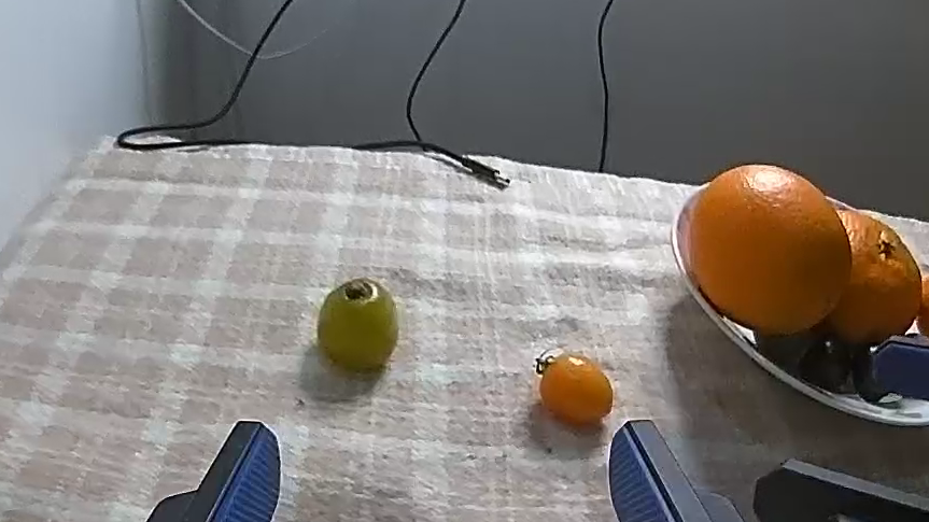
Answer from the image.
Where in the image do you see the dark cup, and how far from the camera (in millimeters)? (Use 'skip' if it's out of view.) skip
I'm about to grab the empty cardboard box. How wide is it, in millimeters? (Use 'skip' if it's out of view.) skip
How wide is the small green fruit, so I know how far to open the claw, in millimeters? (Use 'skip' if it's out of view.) 31
